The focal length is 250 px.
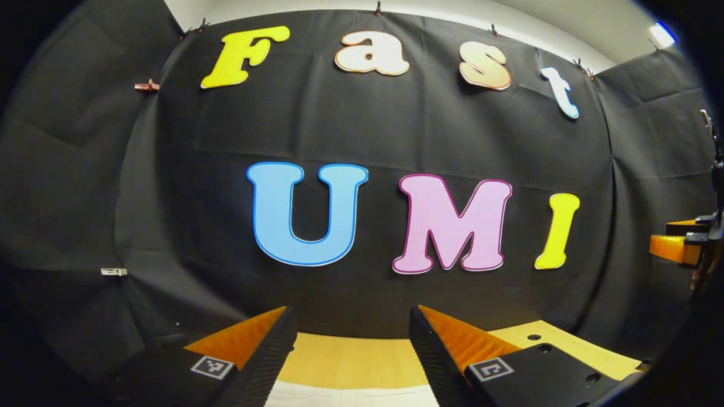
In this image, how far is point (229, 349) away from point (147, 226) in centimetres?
80.5

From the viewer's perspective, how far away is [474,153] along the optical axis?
2.146 ft

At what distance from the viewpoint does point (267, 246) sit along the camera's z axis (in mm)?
621

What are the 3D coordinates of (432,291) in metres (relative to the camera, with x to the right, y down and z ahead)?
(0.207, 0.296, 0.665)

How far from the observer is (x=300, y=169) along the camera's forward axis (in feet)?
2.06

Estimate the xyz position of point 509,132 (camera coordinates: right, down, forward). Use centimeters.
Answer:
(47.6, -25.7, 66.3)

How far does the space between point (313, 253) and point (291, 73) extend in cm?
60.2

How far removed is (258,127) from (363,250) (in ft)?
1.59

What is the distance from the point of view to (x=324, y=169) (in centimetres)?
63.1

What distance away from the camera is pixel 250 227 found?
627 millimetres

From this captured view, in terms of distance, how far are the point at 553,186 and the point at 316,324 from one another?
37.79 inches

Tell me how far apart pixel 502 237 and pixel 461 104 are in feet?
1.57

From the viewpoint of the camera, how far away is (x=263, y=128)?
2.038 ft

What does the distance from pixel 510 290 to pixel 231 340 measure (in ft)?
2.85

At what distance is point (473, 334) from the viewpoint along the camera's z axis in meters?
0.10

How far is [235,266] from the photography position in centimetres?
64.4

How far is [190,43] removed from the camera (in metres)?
0.60

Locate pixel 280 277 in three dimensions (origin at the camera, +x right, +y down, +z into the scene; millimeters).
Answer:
(-231, 239, 647)
